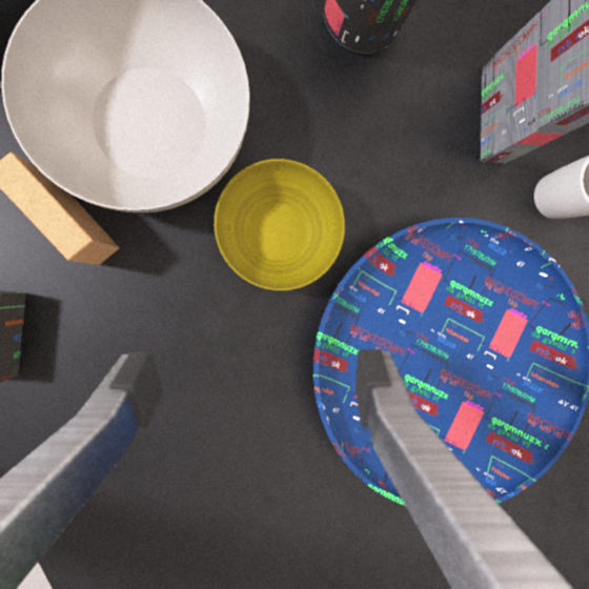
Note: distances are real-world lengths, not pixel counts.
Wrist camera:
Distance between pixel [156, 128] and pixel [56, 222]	0.117 meters
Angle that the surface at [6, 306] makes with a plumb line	0°
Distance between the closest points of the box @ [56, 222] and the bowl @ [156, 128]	0.006 meters
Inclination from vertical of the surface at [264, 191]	44°
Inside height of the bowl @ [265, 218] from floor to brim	0.035 meters
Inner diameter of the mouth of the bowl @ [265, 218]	0.102 meters
